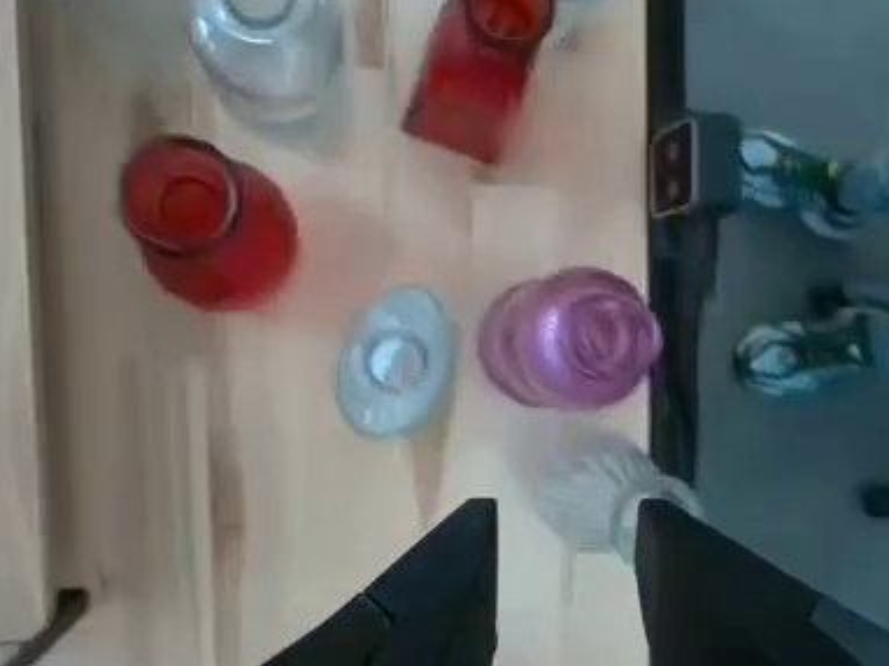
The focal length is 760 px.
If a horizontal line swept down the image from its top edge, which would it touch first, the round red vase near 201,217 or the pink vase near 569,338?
the round red vase
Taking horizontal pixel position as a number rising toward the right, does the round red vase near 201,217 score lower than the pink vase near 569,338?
yes
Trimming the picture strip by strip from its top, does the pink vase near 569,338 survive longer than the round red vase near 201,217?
yes
